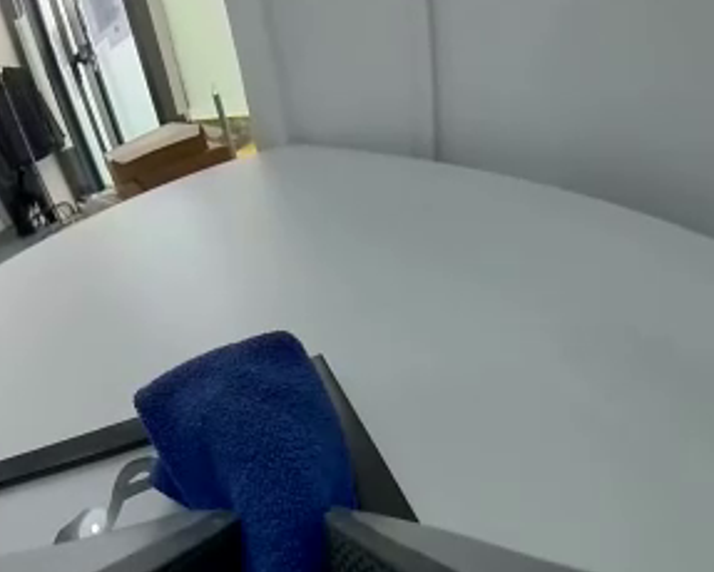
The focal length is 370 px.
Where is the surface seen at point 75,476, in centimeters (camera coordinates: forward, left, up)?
(12.2, 11.9, -8.2)

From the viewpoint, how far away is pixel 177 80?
4.218 ft

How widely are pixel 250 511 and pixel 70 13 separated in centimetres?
239.6

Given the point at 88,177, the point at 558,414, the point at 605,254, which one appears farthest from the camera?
the point at 88,177

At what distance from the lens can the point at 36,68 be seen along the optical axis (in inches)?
81.18

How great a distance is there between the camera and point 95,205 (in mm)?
696

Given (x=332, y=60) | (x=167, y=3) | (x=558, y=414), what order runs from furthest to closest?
1. (x=167, y=3)
2. (x=332, y=60)
3. (x=558, y=414)

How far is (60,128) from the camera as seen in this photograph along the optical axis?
2.13 m

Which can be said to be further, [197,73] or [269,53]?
[197,73]

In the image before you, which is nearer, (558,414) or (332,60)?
(558,414)

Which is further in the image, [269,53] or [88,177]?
[88,177]

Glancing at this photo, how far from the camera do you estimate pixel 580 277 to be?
0.23 meters

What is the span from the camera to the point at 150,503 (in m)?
0.11

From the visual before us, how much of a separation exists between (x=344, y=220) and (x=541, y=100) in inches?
10.28

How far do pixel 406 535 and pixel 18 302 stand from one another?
39.4 centimetres

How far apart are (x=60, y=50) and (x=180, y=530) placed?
2.84 metres

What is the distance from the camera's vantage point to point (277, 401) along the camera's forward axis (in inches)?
4.47

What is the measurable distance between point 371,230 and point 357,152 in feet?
0.91

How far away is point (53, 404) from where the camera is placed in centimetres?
16.4

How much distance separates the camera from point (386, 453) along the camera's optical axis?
0.451 ft

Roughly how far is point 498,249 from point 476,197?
0.10 m

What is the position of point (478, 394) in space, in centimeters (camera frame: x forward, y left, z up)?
(16.1, -5.4, -4.6)

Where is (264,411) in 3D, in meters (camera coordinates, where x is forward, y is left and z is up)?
(0.110, 0.028, -0.039)
